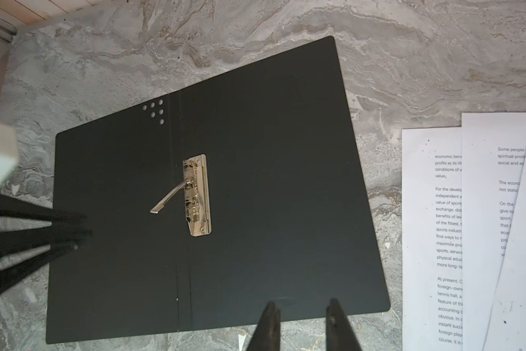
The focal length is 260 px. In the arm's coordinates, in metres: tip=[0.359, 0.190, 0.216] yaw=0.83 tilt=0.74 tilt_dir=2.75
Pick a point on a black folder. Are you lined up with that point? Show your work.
Black folder: pixel (289, 248)
Spot straight below the gripper: (353, 258)
Offset right in the picture: about -0.073 m
Offset up in the picture: about 0.009 m
Picture right, in the arm's axes = (cos(yaw), sin(yaw)) = (cos(0.83), sin(0.83)) = (0.675, 0.738)
Picture up, in the arm's axes = (-sin(yaw), cos(yaw)) = (-0.738, 0.675)
Move = offset right * picture right + offset up * picture up = -0.073 * (0.675, 0.738) + 0.009 * (-0.738, 0.675) = (-0.056, -0.048) m
Goal = tip + move = (0.359, 0.190) + (-0.056, -0.048) = (0.303, 0.142) m
Distance to move = sqrt((-0.056)^2 + (-0.048)^2) = 0.074 m
Lined up (within 0.02 m)? 0.074 >= 0.02, so no
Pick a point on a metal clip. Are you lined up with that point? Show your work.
Metal clip: pixel (195, 164)
Spot straight below the gripper: (353, 258)
Offset right in the picture: about -0.207 m
Offset up in the picture: about 0.112 m
Picture right, in the arm's axes = (cos(yaw), sin(yaw)) = (cos(0.83), sin(0.83)) = (0.675, 0.738)
Picture up, in the arm's axes = (-sin(yaw), cos(yaw)) = (-0.738, 0.675)
Move = offset right * picture right + offset up * picture up = -0.207 * (0.675, 0.738) + 0.112 * (-0.738, 0.675) = (-0.222, -0.077) m
Goal = tip + move = (0.359, 0.190) + (-0.222, -0.077) = (0.137, 0.113) m
Distance to move = sqrt((-0.222)^2 + (-0.077)^2) = 0.235 m
Lined up (within 0.02 m)? 0.235 >= 0.02, so no
